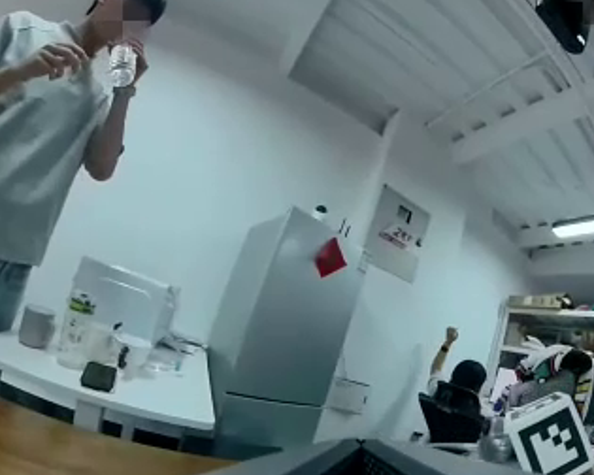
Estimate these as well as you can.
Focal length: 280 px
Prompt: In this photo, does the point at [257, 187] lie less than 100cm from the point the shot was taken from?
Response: Nope.

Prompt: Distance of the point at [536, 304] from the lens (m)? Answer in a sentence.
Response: From where the picture was taken, the point at [536, 304] is about 2.162m away.

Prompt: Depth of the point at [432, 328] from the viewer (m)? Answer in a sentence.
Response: The distance from the camera to the point at [432, 328] is 1.941m.

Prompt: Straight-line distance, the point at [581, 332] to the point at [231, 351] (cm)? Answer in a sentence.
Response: The point at [581, 332] and the point at [231, 351] sit about 312.8cm from each other.

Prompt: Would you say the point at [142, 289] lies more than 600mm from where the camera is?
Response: Yep.

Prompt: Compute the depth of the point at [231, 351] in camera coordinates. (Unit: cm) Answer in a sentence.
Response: The camera sees the point at [231, 351] at a depth of 116.8cm.

